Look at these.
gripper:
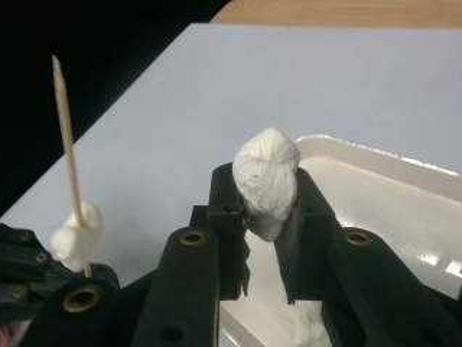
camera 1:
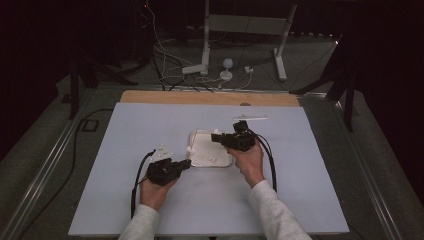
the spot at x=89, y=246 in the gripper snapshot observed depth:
14 centimetres
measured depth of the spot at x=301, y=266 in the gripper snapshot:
8 centimetres
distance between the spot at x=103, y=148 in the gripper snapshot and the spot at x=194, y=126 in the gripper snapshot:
14 centimetres
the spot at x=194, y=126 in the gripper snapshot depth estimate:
35 centimetres
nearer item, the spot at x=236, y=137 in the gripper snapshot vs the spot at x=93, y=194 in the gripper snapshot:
The spot at x=236, y=137 in the gripper snapshot
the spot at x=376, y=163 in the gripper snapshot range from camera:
21 centimetres
